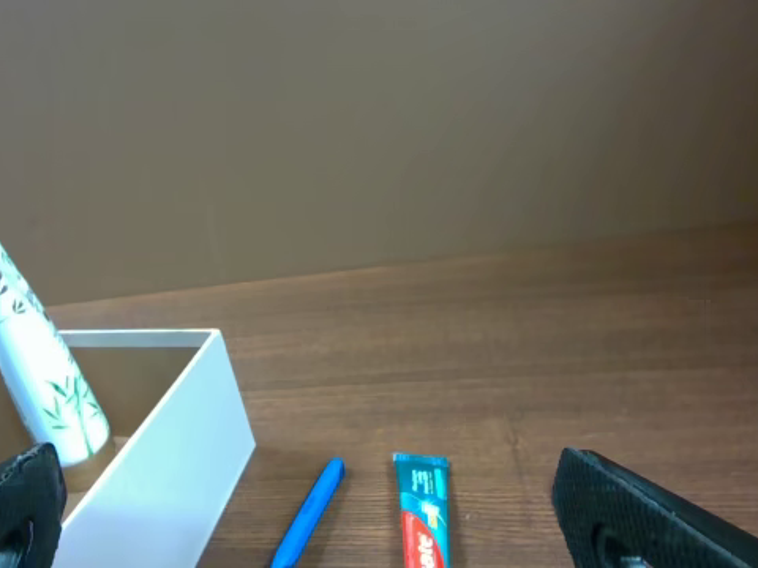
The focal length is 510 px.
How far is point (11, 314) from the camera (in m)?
0.326
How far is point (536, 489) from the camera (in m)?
0.301
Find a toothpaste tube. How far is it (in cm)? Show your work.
Location: (424, 470)
Edge pixels: (401, 510), (447, 509)
Size in pixels = sqrt((447 - 401)**2 + (510 - 509)**2) = 46 px
True size ~ 2.6 cm
Depth = focal length * true size / size in pixels = 510 * 2.6 / 46 = 28.8 cm
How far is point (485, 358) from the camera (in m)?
0.422
